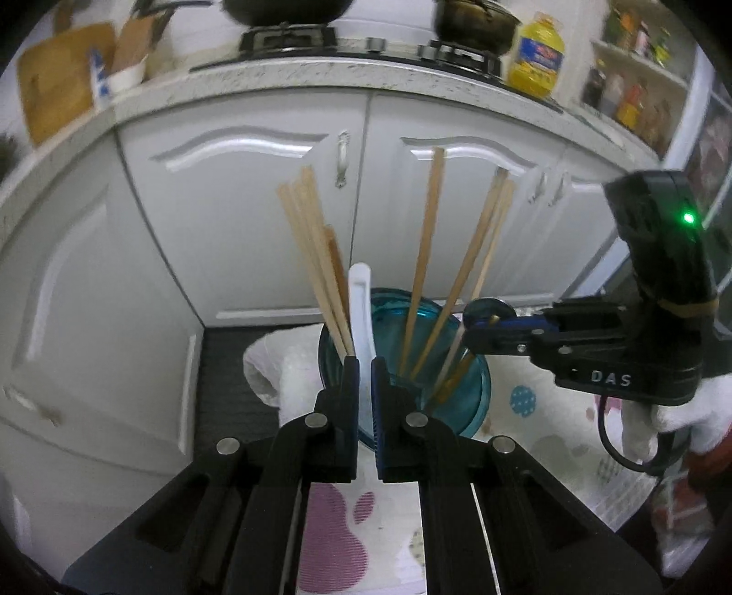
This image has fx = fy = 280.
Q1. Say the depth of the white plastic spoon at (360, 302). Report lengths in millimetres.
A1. 164 millimetres

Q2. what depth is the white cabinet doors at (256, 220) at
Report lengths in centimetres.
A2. 52.0 centimetres

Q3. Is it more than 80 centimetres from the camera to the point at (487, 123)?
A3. no

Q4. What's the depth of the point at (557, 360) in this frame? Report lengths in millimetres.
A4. 108 millimetres

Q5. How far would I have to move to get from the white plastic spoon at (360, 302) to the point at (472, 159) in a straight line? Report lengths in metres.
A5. 0.455 metres

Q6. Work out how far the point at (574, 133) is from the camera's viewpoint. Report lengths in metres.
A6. 0.378 metres

